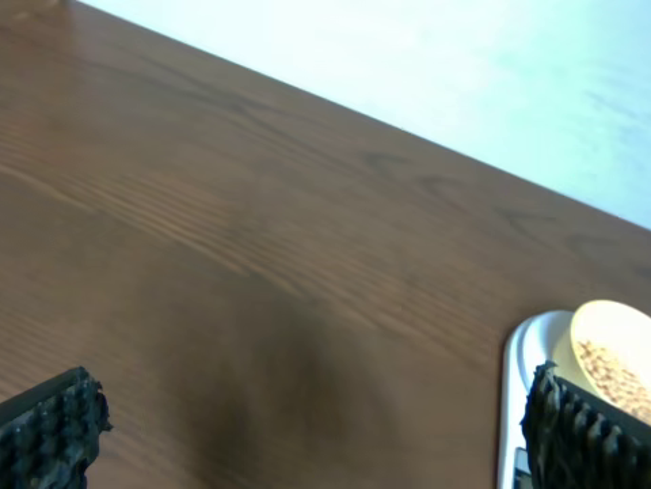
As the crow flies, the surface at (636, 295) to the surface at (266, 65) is 23 in.
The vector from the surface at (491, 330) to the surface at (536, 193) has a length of 11 in.
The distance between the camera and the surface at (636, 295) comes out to 22 in.
